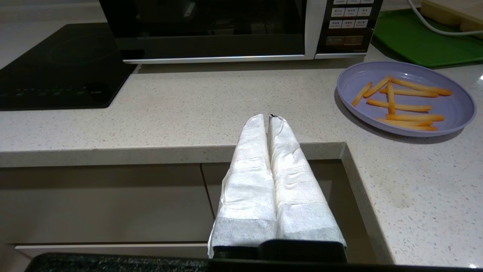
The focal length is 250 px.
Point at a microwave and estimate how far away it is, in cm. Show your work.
Pixel: (168, 31)
Edges: (112, 31), (373, 31)
Apparent size = 373 - 112 = 261 px
True size ≈ 46.5 cm
Distance from the camera = focal length * true size / apparent size = 250 * 46.5 / 261 = 44.5 cm
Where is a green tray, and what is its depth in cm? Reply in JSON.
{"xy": [431, 49], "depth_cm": 50.2}
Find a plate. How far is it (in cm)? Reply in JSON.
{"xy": [455, 106], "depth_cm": 36.3}
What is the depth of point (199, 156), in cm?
35.3
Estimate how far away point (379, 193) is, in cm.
27.8
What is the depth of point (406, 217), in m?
0.26
